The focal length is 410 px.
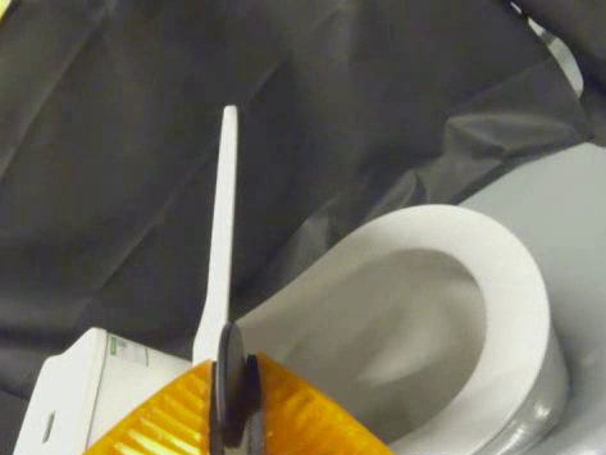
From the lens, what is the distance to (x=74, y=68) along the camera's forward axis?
723 millimetres

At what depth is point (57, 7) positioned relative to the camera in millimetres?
630

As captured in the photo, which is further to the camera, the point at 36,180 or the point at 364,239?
the point at 36,180

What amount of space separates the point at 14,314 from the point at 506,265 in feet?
4.175

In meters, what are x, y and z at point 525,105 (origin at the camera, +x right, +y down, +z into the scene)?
(0.583, -0.335, 0.898)

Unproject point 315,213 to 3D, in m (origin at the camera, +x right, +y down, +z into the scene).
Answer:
(0.036, -0.044, 1.148)

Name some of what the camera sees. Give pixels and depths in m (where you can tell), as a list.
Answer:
- toilet lid (223, 227)
- tank (83, 395): 0.419 m

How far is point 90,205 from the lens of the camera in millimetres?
908

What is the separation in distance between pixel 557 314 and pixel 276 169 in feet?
2.453

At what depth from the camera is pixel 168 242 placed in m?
1.026

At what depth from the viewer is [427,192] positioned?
112.1 cm

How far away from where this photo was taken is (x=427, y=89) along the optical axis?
942mm

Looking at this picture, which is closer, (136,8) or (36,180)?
(136,8)

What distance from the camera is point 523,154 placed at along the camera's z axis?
0.938 m

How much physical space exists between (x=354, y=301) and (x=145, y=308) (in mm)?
791

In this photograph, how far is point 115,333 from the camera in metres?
1.135

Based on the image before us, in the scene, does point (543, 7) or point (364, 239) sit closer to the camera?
point (364, 239)

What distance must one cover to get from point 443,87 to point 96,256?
102.0 centimetres
